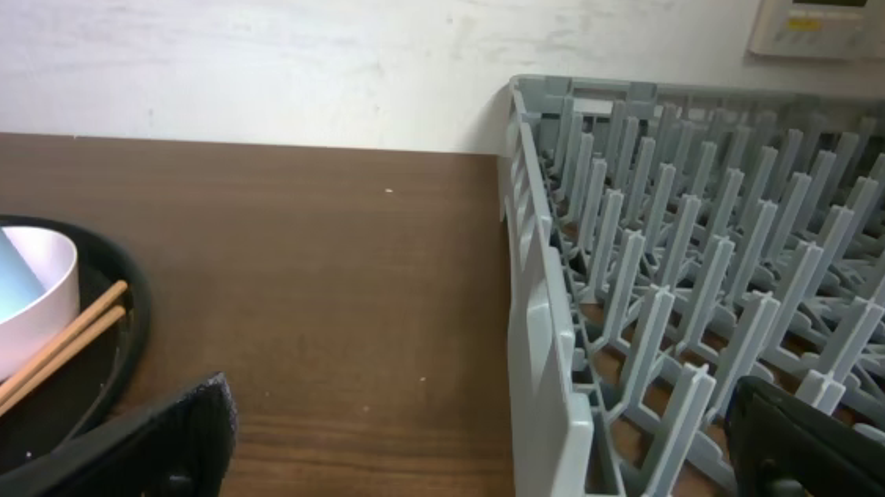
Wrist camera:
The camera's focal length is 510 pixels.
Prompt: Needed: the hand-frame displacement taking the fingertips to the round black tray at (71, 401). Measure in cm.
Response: 22.6 cm left, then 14.3 cm down, then 13.9 cm forward

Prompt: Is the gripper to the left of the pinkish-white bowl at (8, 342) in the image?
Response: No

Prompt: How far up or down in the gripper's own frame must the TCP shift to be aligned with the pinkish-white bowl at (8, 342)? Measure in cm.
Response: 10.8 cm down

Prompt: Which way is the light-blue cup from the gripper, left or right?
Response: Left

